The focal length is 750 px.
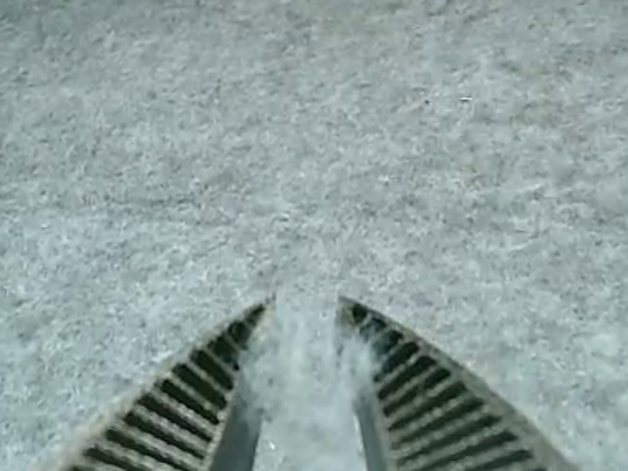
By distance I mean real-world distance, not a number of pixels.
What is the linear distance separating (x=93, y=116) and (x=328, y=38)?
0.093m

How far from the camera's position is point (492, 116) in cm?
23.0

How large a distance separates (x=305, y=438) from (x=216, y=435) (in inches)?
3.71

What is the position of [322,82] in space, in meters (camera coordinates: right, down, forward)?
(0.003, -0.053, 0.257)

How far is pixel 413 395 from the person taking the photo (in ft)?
0.348

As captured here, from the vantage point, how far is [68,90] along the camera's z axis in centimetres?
29.2

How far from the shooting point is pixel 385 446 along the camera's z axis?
9.8 centimetres

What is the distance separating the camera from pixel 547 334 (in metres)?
0.190

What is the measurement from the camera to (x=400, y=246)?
8.44 inches

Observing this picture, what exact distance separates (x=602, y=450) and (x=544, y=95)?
4.23 inches

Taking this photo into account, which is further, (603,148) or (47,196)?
(47,196)

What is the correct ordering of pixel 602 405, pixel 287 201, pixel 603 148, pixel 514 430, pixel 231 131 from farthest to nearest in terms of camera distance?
pixel 231 131 → pixel 287 201 → pixel 603 148 → pixel 602 405 → pixel 514 430

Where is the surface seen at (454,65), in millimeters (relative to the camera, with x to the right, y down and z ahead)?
(47, -56, 245)

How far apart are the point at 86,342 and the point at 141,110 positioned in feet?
0.300

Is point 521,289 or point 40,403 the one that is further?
point 40,403

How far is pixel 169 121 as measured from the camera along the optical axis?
26.7 cm

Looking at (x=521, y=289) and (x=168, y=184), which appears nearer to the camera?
(x=521, y=289)

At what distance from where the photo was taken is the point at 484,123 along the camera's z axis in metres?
0.229

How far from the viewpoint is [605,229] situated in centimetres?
20.1

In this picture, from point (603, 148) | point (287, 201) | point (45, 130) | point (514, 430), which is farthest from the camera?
point (45, 130)

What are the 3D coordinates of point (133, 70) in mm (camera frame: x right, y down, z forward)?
(-70, -64, 287)

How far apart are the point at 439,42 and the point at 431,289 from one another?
0.094 meters
